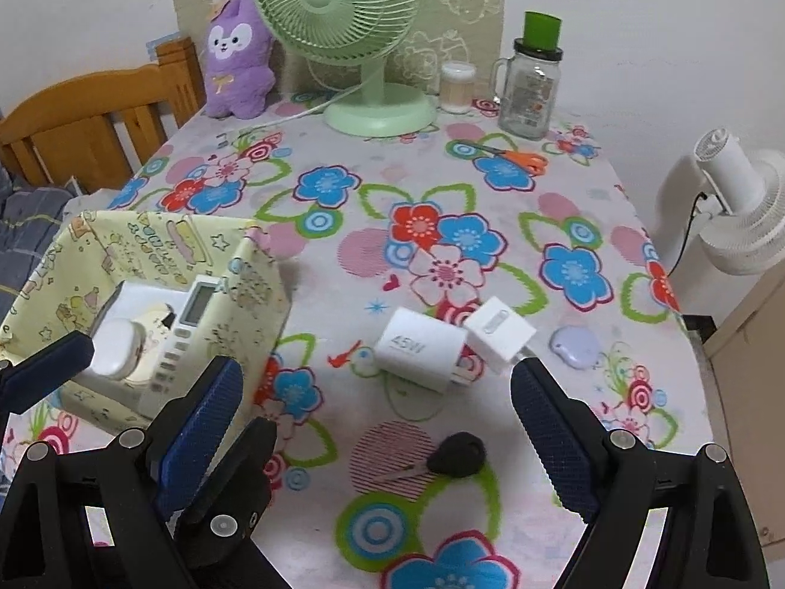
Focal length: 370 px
Prompt: With the gripper at the image centre, which of its sides is less likely to bump the yellow box near [106, 249], left or right?
Response: Right.

Prompt: Is a small rightward camera yaw a good way to centre the yellow box near [106, 249]?
Response: No.

